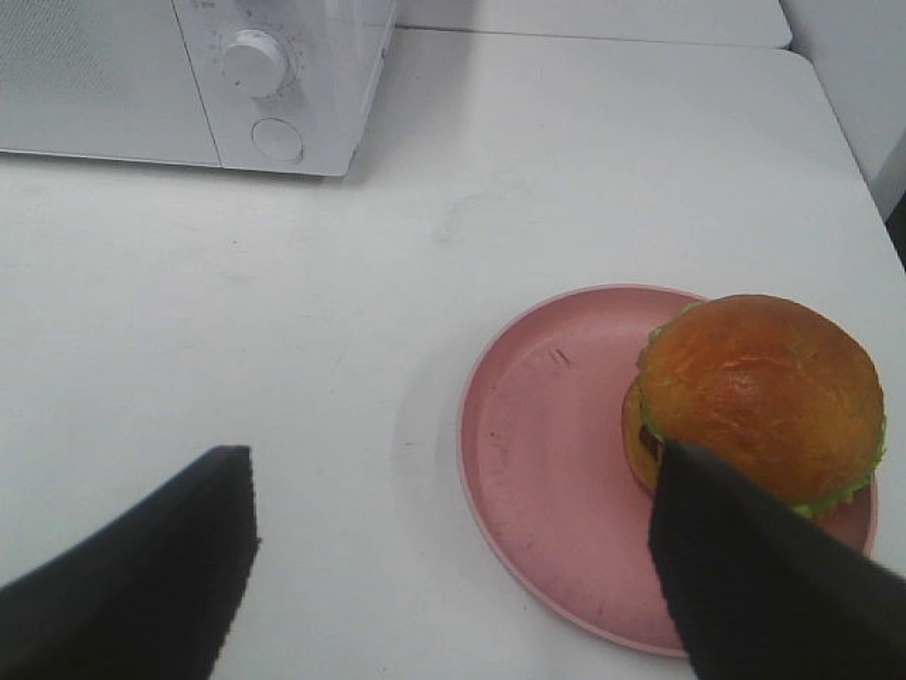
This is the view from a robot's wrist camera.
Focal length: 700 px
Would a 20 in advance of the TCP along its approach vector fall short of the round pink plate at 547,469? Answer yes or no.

No.

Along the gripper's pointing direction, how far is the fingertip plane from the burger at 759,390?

About 138 mm.

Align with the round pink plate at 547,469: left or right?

Right.

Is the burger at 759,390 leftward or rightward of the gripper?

Right.

